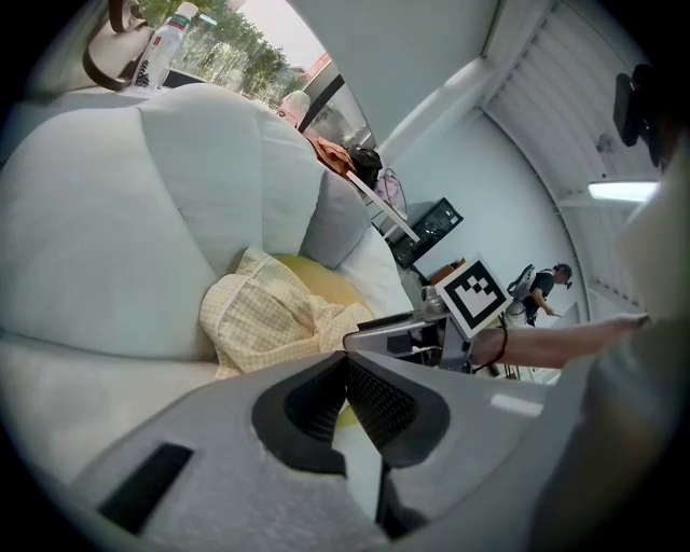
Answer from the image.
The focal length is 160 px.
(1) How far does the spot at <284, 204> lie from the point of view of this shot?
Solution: 14 in.
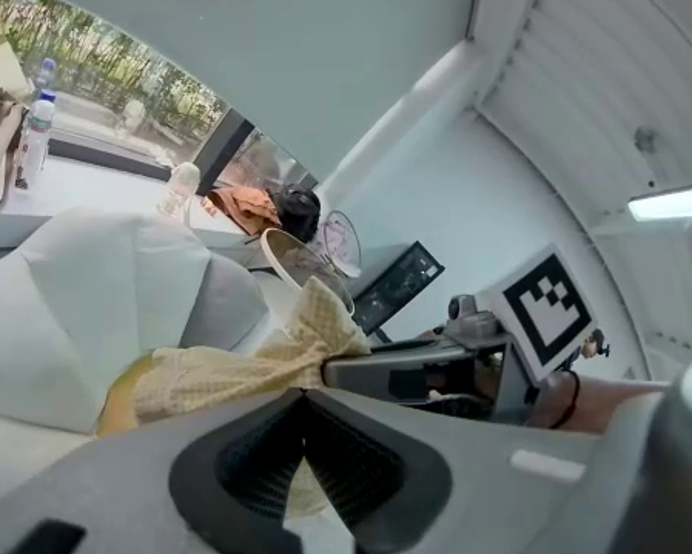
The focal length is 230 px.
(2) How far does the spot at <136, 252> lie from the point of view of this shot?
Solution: 16 in.
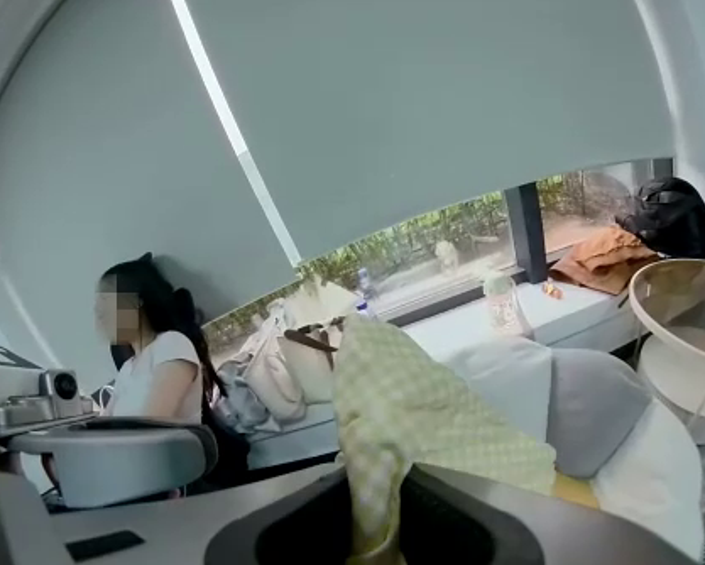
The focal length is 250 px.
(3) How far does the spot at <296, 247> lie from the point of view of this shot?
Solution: 34 in.
